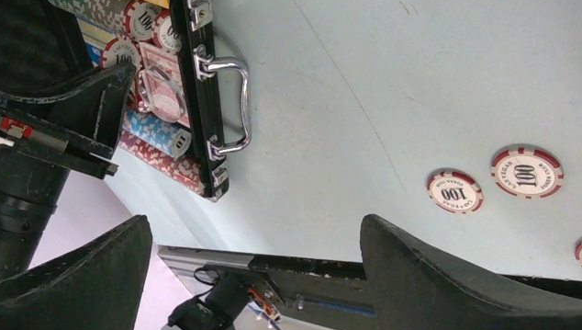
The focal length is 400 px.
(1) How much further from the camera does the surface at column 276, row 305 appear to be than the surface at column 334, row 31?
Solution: 37.7 centimeters farther.
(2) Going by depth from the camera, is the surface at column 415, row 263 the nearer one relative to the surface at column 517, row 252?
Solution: Yes.
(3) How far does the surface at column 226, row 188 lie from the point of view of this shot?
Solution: Roughly 48.9 centimeters from the viewpoint.
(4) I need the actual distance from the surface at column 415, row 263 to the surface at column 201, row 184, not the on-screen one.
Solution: Best guess: 38.3 centimeters.
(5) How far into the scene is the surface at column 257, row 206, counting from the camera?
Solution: Somewhere near 50.0 centimeters.
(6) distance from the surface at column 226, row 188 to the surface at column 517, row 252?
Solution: They're about 30.9 centimeters apart.
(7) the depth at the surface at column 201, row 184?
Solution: Roughly 45.6 centimeters.
